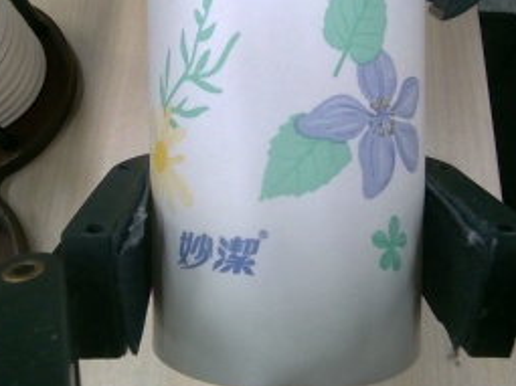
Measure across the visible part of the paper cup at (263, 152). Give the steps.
Physical size ≈ 4.9 cm
Endpoints: (152, 152), (421, 152)
Apparent size = 421 - 152 = 269 px
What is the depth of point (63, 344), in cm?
5.2
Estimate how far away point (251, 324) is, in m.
0.07
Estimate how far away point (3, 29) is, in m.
0.18
